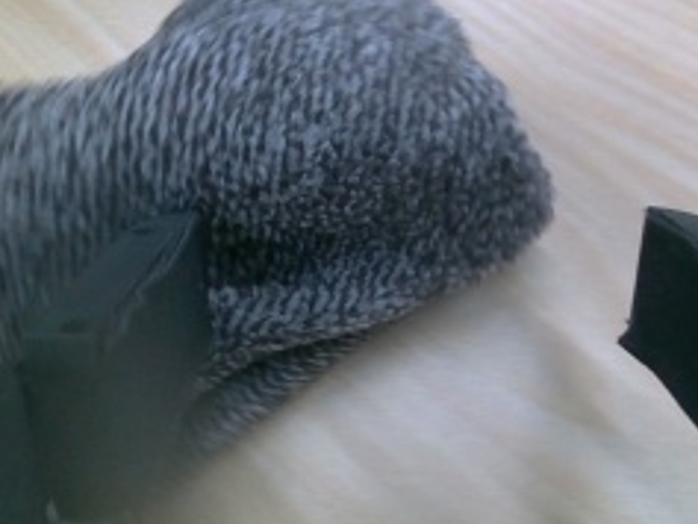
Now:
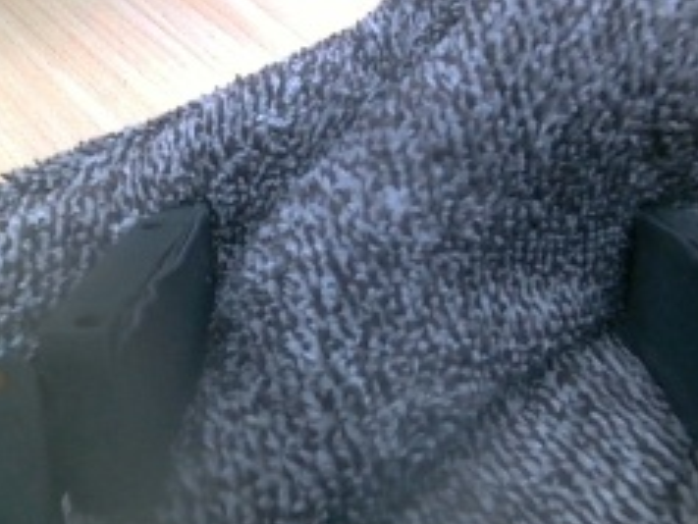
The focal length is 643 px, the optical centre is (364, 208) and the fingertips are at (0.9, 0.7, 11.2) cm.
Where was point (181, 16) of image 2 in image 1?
[26, 29]
